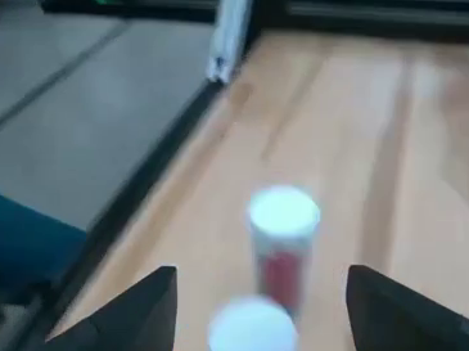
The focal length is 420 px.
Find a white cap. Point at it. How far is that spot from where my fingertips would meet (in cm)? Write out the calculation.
Where the fingertips would meet: at (252, 279), depth ≈ 10.9 cm
White cap: at (253, 334), depth ≈ 12.2 cm
Ahead = object depth − fingertip depth = 12.2 − 10.9 = 1.3 cm
Right of the fingertips ≈ 0.2 cm
Down from the fingertips ≈ 1.9 cm
Total distance = √(ahead² + right² + down²) = √(1.3² + 0.2² + 1.9²) = 2.3 cm
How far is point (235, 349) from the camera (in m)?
0.119
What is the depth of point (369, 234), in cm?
22.5
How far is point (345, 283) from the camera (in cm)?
20.5
